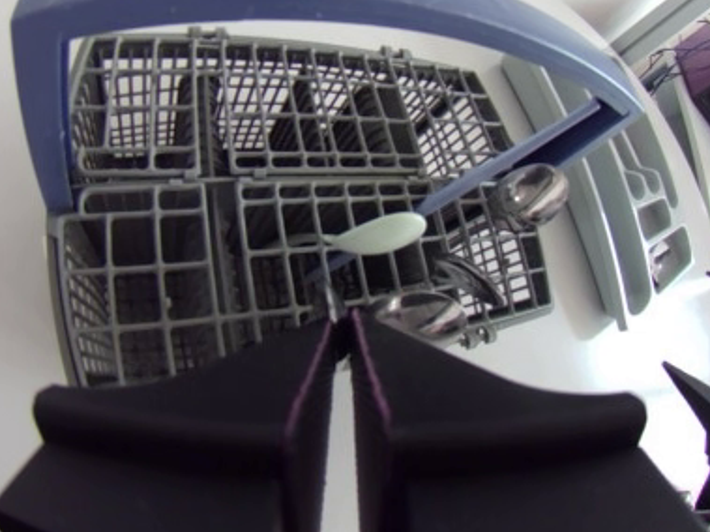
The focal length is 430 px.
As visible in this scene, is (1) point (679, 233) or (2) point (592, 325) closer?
(2) point (592, 325)

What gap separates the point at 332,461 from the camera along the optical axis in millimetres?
254

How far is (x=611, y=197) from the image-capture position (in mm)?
428

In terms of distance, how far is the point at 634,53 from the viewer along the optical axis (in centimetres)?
67.2

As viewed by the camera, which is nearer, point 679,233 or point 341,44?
point 341,44

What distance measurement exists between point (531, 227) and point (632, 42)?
81.1 cm

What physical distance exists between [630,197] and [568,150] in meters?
0.330

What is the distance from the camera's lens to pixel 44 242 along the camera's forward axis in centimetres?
21.2

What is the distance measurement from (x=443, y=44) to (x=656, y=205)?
1.217ft

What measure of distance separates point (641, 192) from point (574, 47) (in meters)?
0.448

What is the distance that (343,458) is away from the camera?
25.8 cm

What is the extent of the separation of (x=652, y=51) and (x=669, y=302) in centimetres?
53.9

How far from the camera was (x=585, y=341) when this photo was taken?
382 millimetres

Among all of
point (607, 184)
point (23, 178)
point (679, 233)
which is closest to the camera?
point (23, 178)

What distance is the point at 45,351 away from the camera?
198mm

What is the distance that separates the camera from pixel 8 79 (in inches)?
8.50

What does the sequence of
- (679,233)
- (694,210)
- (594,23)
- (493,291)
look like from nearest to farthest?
1. (493,291)
2. (679,233)
3. (694,210)
4. (594,23)

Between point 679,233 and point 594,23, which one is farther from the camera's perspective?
point 594,23

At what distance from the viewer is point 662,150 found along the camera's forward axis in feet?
1.652

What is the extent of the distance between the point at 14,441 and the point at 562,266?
474 mm

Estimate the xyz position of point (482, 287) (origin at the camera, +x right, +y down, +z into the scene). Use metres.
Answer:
(0.057, 0.010, 0.184)

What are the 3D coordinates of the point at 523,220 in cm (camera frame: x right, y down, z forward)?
(8.0, -2.0, 18.9)

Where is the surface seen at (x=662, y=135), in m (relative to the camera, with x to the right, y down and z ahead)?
(0.615, -0.237, 0.653)
